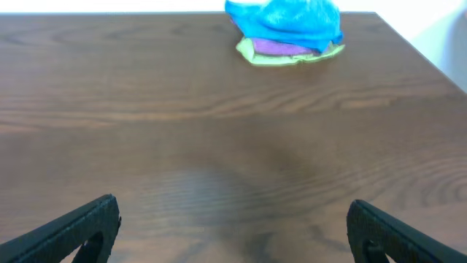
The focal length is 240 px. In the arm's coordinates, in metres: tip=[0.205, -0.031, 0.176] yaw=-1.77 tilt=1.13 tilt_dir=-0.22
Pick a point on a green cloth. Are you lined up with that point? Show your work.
Green cloth: pixel (258, 59)
Spot straight below the gripper: below the image
Offset right in the image ≈ 0.057 m
Offset up in the image ≈ 0.364 m
Image right, in the arm's axes = (cos(yaw), sin(yaw)) = (cos(-1.77), sin(-1.77)) = (-0.198, -0.980)
Image up, in the arm's axes = (-sin(yaw), cos(yaw)) = (0.980, -0.198)
Move = offset right * image right + offset up * image up = 0.057 * (-0.198, -0.980) + 0.364 * (0.980, -0.198) = (0.345, -0.128) m
Goal = tip + move = (0.205, -0.031) + (0.345, -0.128) = (0.550, -0.159) m
Distance to move = sqrt(0.345^2 + (-0.128)^2) = 0.368 m
Lined up (within 0.02 m)? 0.368 >= 0.02, so no
